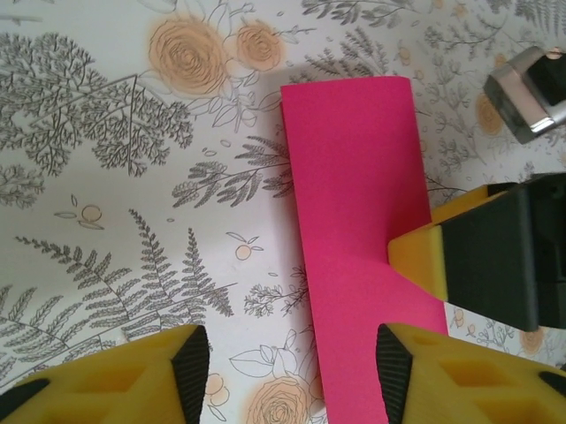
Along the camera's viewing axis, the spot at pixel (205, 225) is 17.4 centimetres out.
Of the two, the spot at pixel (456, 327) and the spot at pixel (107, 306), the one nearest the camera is the spot at pixel (107, 306).
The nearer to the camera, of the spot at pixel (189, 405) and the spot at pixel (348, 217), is the spot at pixel (189, 405).
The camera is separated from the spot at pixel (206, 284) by 17.2 centimetres.
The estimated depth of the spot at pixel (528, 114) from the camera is 16.6 centimetres.
